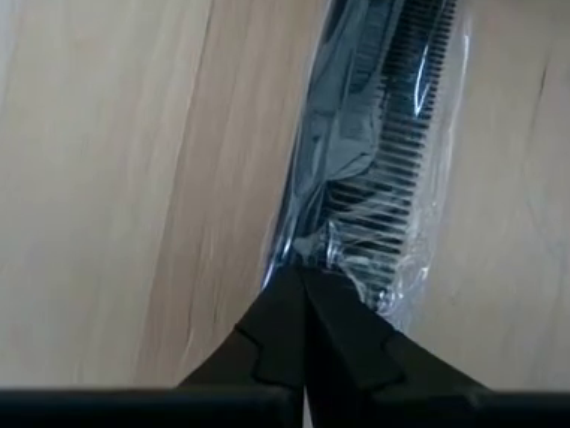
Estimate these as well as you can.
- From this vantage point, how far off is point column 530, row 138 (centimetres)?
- approx. 11.8 cm
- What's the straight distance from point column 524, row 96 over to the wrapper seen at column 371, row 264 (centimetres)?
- approx. 5.5 cm
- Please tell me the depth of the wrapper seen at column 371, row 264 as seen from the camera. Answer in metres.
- approx. 0.111 m
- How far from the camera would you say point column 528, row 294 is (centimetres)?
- approx. 11.6 cm
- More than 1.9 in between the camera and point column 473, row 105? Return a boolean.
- true
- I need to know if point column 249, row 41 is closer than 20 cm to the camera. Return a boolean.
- true
